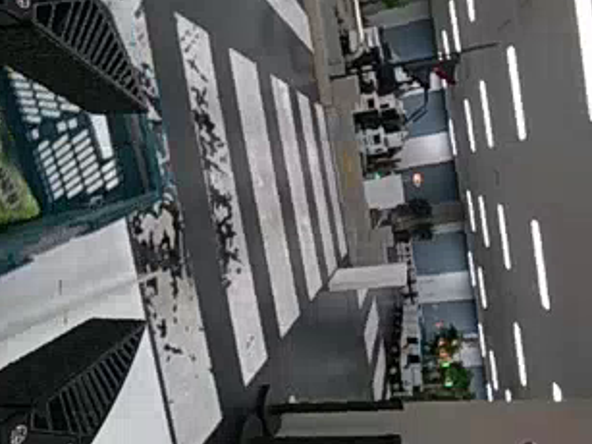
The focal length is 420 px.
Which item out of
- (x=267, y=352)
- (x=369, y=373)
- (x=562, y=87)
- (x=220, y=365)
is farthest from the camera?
(x=369, y=373)

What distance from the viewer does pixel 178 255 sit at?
81.21 inches

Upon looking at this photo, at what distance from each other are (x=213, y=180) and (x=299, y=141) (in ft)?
7.44

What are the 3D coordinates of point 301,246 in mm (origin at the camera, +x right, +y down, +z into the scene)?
(55, 235, 4113)

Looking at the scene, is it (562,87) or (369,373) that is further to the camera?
(369,373)

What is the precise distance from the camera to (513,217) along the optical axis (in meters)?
7.09

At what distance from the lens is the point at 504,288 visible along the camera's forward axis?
867.6cm

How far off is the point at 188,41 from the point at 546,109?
4117mm

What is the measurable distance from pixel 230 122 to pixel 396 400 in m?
2.13

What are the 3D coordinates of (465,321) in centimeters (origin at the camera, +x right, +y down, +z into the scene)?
(552.5, 324.0, 1366.8)

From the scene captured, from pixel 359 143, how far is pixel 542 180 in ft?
14.04

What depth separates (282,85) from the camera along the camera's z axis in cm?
428.9

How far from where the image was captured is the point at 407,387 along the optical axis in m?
8.81

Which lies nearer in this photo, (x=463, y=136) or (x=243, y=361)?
(x=243, y=361)

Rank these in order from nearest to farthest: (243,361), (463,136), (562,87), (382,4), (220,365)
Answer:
(220,365)
(243,361)
(562,87)
(463,136)
(382,4)

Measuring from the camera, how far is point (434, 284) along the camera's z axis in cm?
1405.3

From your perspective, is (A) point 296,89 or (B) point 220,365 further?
(A) point 296,89

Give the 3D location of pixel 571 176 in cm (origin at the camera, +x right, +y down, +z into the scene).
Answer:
(279.1, -46.0, 421.4)

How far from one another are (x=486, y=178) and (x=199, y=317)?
8224 mm

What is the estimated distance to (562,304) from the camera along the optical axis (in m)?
5.14

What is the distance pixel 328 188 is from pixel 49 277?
540.4 cm

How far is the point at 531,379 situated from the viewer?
7339 mm

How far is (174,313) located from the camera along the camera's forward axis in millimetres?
1960
